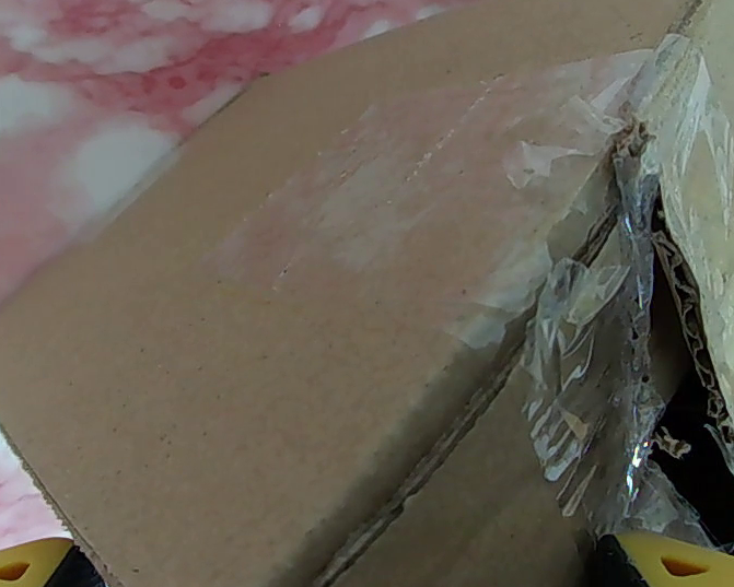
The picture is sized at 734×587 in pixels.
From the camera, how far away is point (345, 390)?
0.236ft

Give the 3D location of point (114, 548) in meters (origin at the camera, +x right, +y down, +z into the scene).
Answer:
(-0.027, 0.029, 0.074)

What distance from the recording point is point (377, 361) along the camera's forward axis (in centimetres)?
7.3

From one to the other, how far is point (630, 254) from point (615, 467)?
0.085 feet

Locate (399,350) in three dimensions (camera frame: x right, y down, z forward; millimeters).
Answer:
(3, 6, 72)

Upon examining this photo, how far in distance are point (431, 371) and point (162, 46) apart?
0.18 meters

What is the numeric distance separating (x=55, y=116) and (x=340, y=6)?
111 mm

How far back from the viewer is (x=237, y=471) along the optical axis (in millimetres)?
73

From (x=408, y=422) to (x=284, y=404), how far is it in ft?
0.06

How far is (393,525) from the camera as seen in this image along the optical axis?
2.51 inches

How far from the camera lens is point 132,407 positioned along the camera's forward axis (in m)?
0.10

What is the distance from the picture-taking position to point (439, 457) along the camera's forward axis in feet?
0.22

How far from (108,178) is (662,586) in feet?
0.59

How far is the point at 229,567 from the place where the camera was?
0.06 meters

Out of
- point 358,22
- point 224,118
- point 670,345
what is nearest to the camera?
point 670,345

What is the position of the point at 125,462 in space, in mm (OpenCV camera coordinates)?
(-29, 21, 86)

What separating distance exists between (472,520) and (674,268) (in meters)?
0.04

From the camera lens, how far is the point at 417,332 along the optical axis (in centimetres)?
7.2

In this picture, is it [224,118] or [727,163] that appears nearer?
[727,163]

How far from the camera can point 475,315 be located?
68 mm

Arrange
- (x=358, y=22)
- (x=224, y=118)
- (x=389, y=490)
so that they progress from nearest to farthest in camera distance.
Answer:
(x=389, y=490)
(x=224, y=118)
(x=358, y=22)

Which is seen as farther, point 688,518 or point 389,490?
point 688,518

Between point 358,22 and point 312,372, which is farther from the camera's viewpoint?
point 358,22
